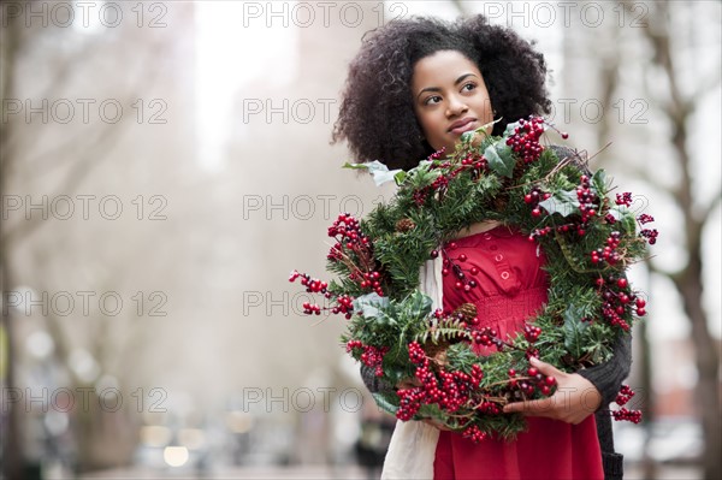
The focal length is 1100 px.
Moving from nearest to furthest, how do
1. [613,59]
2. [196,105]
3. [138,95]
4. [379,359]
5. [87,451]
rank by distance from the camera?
[379,359], [613,59], [138,95], [196,105], [87,451]

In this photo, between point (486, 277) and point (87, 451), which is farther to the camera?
point (87, 451)

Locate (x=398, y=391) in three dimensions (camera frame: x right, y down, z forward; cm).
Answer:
(11, 45, 330)

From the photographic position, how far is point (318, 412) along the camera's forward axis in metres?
45.0

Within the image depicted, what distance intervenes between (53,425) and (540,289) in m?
38.4

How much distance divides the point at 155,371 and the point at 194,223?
639 inches

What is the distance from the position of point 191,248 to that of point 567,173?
97.0 feet

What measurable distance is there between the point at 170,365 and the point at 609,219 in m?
46.9

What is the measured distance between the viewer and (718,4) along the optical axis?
545 inches

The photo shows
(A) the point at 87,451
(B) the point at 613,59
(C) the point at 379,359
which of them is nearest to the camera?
(C) the point at 379,359

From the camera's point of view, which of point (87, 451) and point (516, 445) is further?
point (87, 451)

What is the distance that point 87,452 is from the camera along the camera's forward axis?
1339 inches

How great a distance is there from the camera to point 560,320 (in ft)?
11.0

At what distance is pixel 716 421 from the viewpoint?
15453 mm

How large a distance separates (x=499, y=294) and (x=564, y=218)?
0.34 metres

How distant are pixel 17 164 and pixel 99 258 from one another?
12.0 meters

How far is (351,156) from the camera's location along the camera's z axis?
448 centimetres

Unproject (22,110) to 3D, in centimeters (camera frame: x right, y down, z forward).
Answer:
(-519, -199, 1691)

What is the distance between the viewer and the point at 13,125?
16.8 meters

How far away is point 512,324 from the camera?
11.5 feet

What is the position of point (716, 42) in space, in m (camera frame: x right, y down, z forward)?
(4.67, -2.59, 14.50)

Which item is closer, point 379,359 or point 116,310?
point 379,359

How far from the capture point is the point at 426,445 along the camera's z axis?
11.5ft
